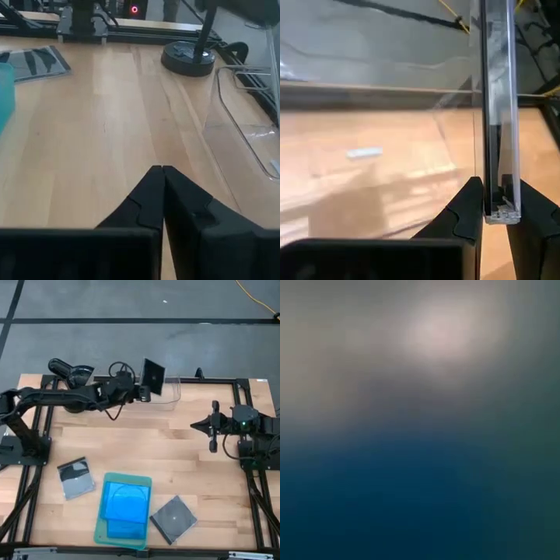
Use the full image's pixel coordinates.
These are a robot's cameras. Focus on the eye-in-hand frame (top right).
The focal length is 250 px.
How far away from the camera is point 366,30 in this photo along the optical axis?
1.565 metres

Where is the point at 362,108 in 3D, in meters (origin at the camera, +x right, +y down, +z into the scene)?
(-0.072, -0.041, 0.342)

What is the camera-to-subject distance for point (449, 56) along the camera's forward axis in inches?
72.67

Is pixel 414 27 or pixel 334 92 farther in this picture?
pixel 414 27

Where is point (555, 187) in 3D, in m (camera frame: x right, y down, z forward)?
(0.261, 0.091, 0.450)

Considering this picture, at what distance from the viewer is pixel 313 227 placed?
10.18 inches

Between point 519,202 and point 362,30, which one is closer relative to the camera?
point 519,202

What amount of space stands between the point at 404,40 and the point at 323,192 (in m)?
1.582

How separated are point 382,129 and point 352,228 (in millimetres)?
128

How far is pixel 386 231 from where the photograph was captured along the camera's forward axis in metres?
0.286

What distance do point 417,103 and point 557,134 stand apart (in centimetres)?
33.4

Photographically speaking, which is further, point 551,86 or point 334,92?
point 551,86

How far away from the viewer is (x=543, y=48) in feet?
8.709

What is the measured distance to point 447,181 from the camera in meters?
0.350

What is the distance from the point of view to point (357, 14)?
159.8 centimetres

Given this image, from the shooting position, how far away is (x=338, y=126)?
1.041 feet
